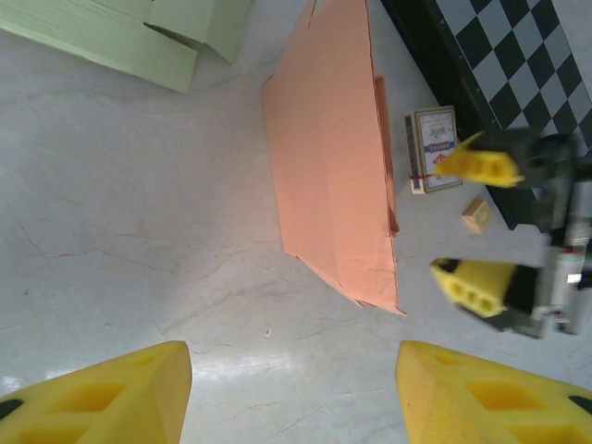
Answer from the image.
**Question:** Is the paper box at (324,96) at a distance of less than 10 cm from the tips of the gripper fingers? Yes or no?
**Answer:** no

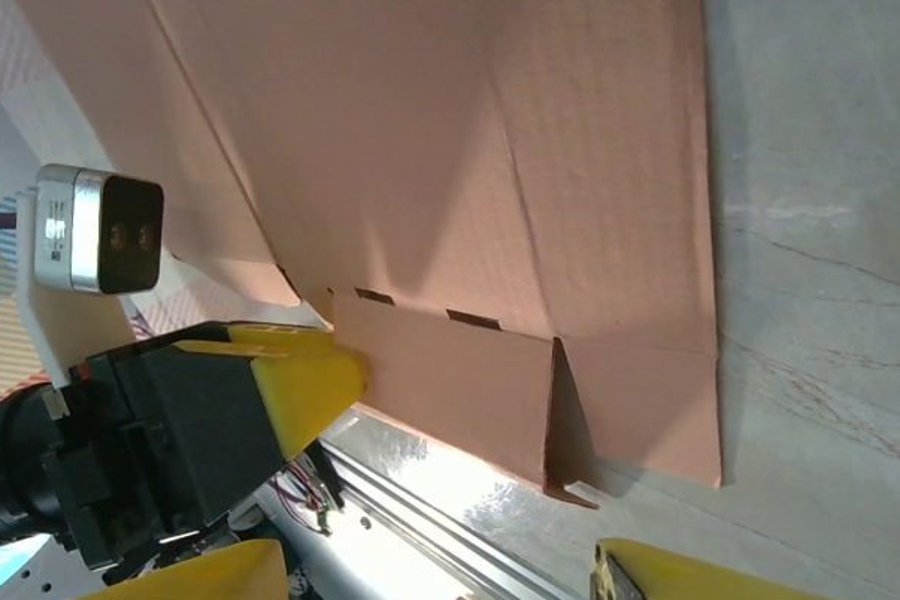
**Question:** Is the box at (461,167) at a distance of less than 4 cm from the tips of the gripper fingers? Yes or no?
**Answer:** no

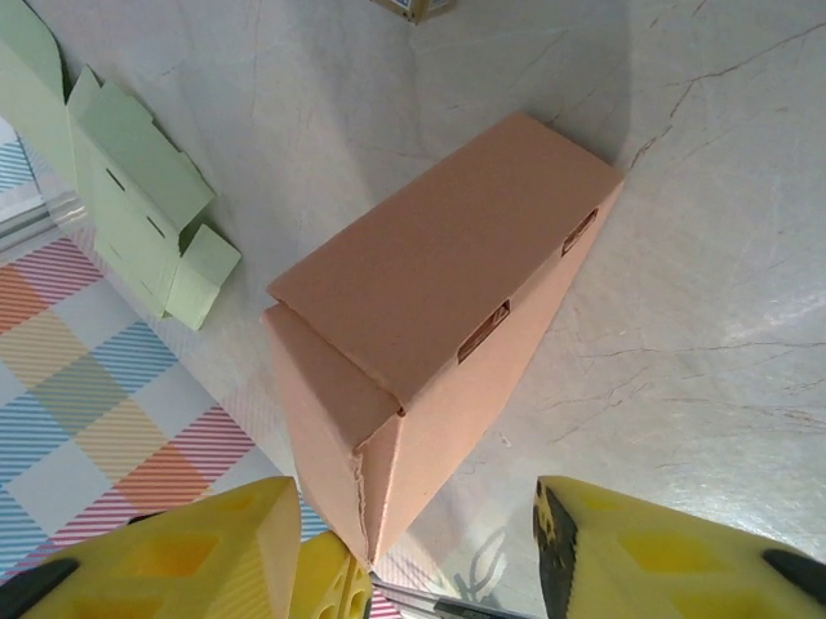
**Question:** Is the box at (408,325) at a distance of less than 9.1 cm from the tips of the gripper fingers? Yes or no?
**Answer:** yes

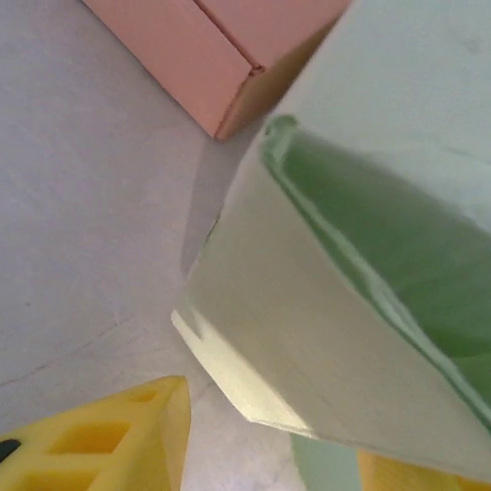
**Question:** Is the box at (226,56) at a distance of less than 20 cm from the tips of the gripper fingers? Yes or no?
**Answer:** yes

